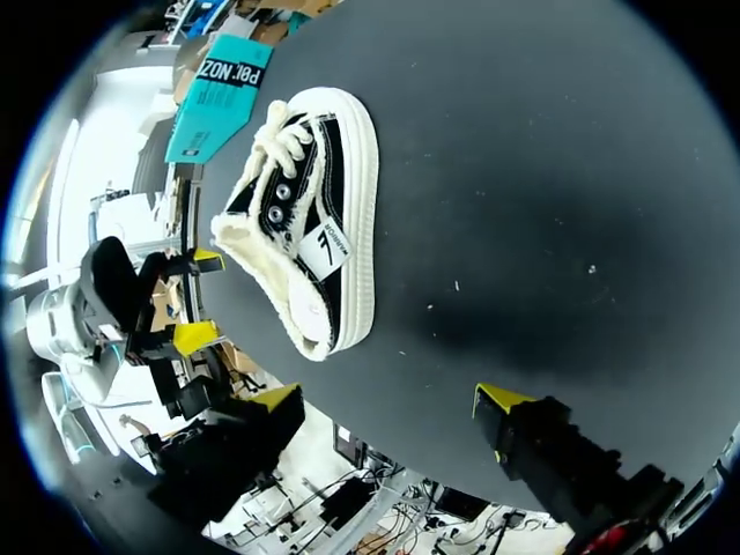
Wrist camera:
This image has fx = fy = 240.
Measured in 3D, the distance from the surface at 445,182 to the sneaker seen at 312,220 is 10 cm.
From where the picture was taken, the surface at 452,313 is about 17 cm away.
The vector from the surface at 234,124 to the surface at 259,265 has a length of 38 cm.
